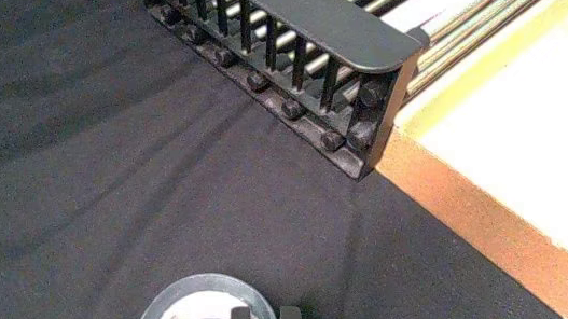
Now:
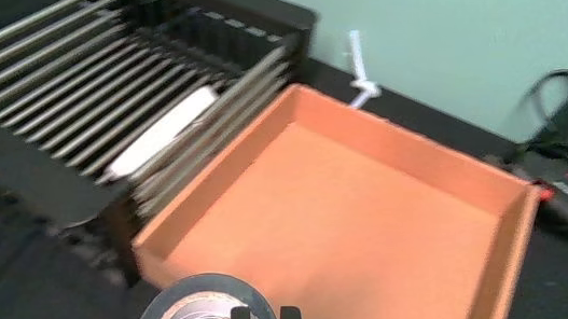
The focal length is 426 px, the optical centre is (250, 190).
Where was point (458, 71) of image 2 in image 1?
out of view
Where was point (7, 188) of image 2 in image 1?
[281, 16]
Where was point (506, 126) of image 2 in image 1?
out of view
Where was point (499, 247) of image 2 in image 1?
out of view
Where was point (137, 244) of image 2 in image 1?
[398, 122]
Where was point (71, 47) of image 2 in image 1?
out of view
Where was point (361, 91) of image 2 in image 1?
out of view
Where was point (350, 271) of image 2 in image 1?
out of view
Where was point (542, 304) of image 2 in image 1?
out of view
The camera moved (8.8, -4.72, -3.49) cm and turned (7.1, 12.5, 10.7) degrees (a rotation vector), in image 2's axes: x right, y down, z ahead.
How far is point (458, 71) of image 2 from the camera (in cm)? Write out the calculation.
In image 1: out of view, so can't triangulate
Depth ≈ 38.5 cm
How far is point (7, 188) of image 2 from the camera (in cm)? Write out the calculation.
In image 1: (281, 16)
Lens distortion: small
Corrected for the turn = (281, 16) rotated by (-7.1, -12.5, -10.7) degrees = (161, 79)
Parallax in x = 161 − 7 = 154 px
Pixels from centre = 161 − 250 = -89 px
Depth = (focal length × move right − pixels from centre × move ahead) ÷ parallax = (426 × 8.8 − (-89) × (-3.49)) ÷ 154 = (3748.8 − 310.61) ÷ 154 = 3438.19 ÷ 154 = 22.3 cm
